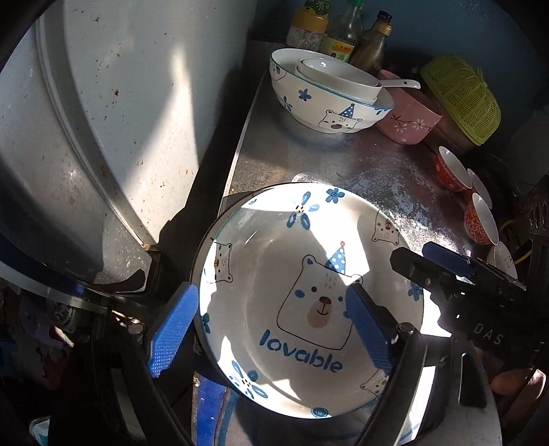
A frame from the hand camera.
What's the depth of the point at 251,350 in this frame?
(A) 13.2 cm
(B) 18.6 cm
(C) 36.6 cm
(D) 26.1 cm
(A) 13.2 cm
Give an estimate of the distance between the bear plate at 308,298 and the pink bowl at 408,124.
(A) 35.0 cm
(B) 73.3 cm
(C) 106.0 cm
(D) 50.7 cm
(A) 35.0 cm
Quick one: depth of the bear plate at 308,298?
(A) 16.2 cm
(B) 33.5 cm
(C) 69.4 cm
(D) 7.8 cm
(A) 16.2 cm
Can you tell how far the large bear bowl at 329,102 is from the camera?
(A) 43.6 cm
(B) 20.8 cm
(B) 20.8 cm
Which is at a greater distance from the camera, the point at 283,122 or the point at 321,301?
(A) the point at 283,122
(B) the point at 321,301
(A) the point at 283,122
What's the depth to the point at 291,247?
(A) 17.9 cm
(B) 29.0 cm
(A) 17.9 cm
Tell me which of the point at 196,167 and the point at 103,216 sits nearer to the lens.
(A) the point at 103,216
(B) the point at 196,167
(A) the point at 103,216
